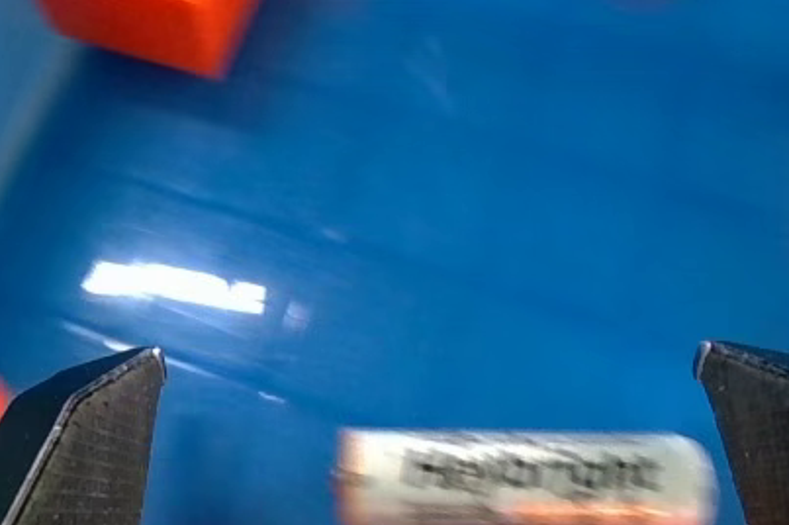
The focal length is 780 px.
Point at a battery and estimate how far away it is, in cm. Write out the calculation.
Pixel: (406, 482)
Edges: (337, 481), (715, 486)
Apparent size = sqrt((715 - 337)**2 + (486 - 481)**2) = 378 px
True size ~ 5.7 cm
Depth = focal length * true size / apparent size = 780 * 5.7 / 378 = 11.8 cm
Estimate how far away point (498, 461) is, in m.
0.116
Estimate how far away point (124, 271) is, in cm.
13.9
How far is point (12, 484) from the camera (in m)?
0.066
